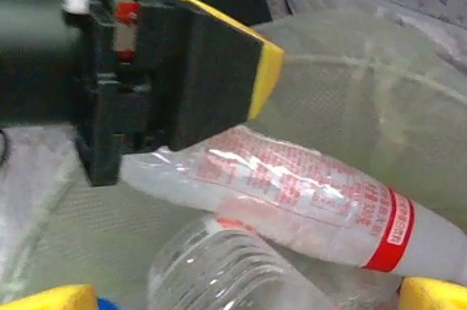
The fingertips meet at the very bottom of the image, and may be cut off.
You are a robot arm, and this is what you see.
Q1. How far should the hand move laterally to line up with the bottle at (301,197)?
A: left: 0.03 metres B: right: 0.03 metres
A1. B

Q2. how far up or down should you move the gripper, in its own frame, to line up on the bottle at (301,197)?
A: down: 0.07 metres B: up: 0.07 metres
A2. A

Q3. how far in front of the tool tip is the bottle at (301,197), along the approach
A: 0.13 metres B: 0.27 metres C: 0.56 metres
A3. A

